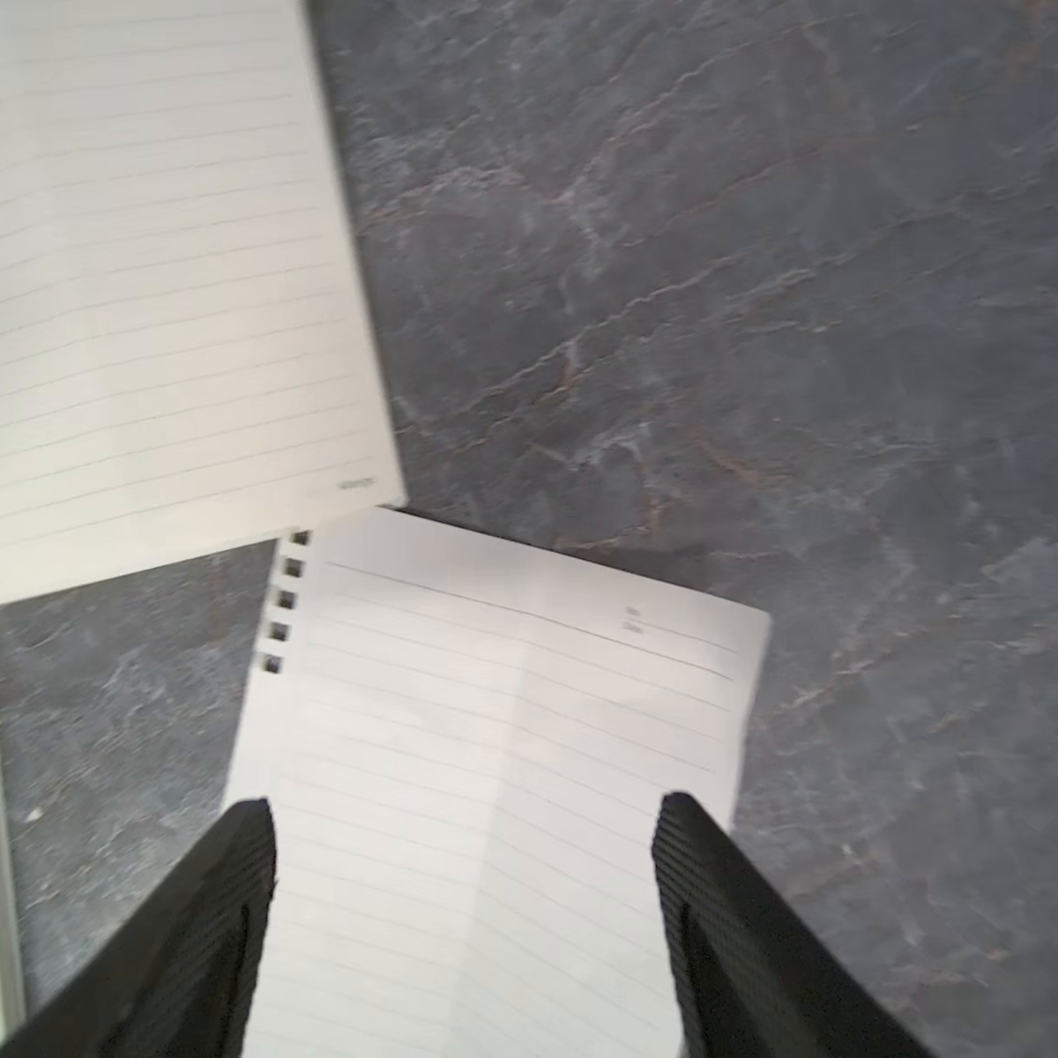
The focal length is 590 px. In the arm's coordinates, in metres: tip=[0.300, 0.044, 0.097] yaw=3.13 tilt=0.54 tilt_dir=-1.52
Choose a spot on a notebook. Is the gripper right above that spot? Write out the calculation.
Notebook: pixel (490, 692)
Going straight down, the gripper lands at: (476, 712)
Error right in the image ≈ 0.005 m
Error up in the image ≈ 0.006 m
Image right, in the arm's axes = (cos(yaw), sin(yaw)) = (cos(3.13), sin(3.13)) = (-1.000, 0.012)
Image up, in the arm's axes = (-sin(yaw), cos(yaw)) = (-0.012, -1.000)
Move = error right × image right + error up × image up = 0.005 × (-1.000, 0.012) + 0.006 × (-0.012, -1.000) = (-0.005, -0.006) m
Target = tip + move = (0.300, 0.044) + (-0.005, -0.006) = (0.295, 0.038) m
Length of the move = √((-0.005)² + (-0.006)²) = 0.008 m
Lined up (within 0.02 m)? 0.008 < 0.02, so yes
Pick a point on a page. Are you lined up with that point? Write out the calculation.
Page: pixel (85, 156)
Going straight down, the gripper lands at: (476, 712)
Error right in the image ≈ -0.131 m
Error up in the image ≈ 0.168 m
Image right, in the arm's axes = (cos(yaw), sin(yaw)) = (cos(3.13), sin(3.13)) = (-1.000, 0.012)
Image up, in the arm's axes = (-sin(yaw), cos(yaw)) = (-0.012, -1.000)
Move = error right × image right + error up × image up = -0.131 × (-1.000, 0.012) + 0.168 × (-0.012, -1.000) = (0.129, -0.170) m
Target = tip + move = (0.300, 0.044) + (0.129, -0.170) = (0.429, -0.126) m
Length of the move = √(0.129² + (-0.170)²) = 0.213 m
Lined up (within 0.02 m)? 0.213 ≥ 0.02, so no
